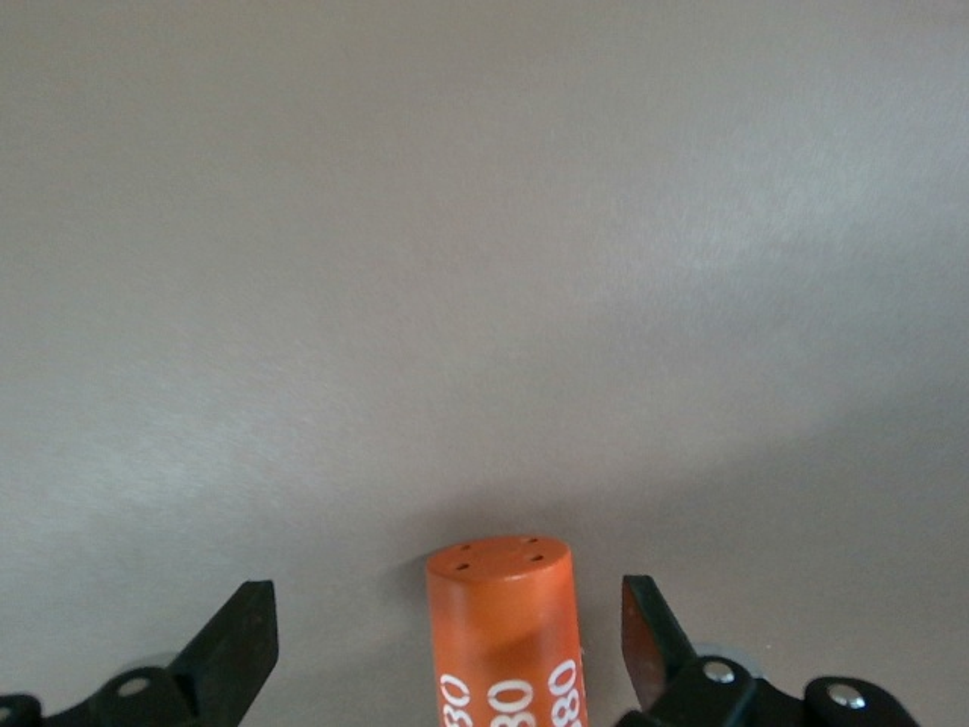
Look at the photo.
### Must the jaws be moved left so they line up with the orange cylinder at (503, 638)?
No.

